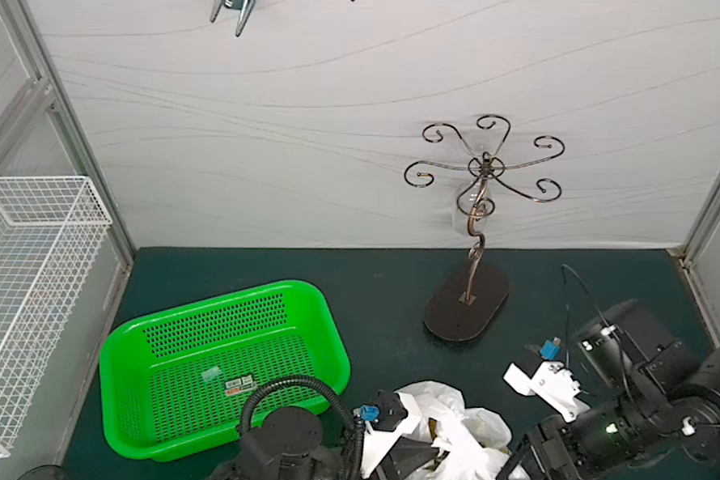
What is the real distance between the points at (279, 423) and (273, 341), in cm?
55.5
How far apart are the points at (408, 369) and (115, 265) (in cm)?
66.5
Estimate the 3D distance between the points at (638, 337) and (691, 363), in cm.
5.3
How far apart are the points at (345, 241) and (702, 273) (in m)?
0.765
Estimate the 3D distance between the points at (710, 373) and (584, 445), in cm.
14.4
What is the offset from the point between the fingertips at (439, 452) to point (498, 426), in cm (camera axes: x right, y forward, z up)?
7.7, 5.1, 2.0
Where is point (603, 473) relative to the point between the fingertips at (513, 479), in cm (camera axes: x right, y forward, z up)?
7.3, -6.8, 2.6
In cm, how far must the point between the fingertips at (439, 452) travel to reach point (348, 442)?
10.5
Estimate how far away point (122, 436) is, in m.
0.877
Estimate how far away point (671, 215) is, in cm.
120.9
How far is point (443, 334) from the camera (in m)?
1.081
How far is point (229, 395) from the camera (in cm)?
100.9
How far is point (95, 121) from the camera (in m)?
1.025
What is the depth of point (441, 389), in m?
0.730
